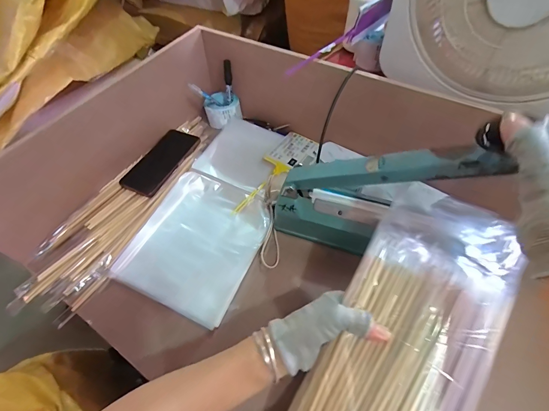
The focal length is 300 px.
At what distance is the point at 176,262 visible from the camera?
504mm

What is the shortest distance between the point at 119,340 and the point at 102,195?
25.7 cm

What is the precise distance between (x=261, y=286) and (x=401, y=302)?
20.9 cm

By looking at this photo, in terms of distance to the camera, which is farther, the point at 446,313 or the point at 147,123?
the point at 147,123

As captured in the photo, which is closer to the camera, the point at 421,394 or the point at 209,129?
the point at 421,394

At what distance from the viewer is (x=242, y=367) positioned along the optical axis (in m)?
0.312

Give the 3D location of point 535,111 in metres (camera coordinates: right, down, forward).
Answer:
(0.370, -0.133, 0.428)

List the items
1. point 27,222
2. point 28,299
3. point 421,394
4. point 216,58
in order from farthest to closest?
1. point 216,58
2. point 27,222
3. point 28,299
4. point 421,394

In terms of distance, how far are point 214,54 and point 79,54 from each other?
0.450 metres

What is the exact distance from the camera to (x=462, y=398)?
28.2 cm

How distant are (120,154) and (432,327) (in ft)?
1.851

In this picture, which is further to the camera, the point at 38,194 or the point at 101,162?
the point at 101,162

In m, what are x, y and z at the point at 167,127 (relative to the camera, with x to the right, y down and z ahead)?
(-0.224, -0.163, 0.630)

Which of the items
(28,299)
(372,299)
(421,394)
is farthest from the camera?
(28,299)

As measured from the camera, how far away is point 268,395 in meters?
0.381

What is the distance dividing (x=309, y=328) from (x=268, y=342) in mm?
45

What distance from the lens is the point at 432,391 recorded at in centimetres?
28.1

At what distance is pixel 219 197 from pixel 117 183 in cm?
19.5

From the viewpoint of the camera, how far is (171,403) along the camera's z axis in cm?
29.4

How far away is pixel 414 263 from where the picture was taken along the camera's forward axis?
333 millimetres

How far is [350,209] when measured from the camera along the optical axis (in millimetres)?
451

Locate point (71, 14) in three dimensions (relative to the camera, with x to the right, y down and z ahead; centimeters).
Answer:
(-50.1, -47.3, 74.6)

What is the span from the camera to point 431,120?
0.611 m
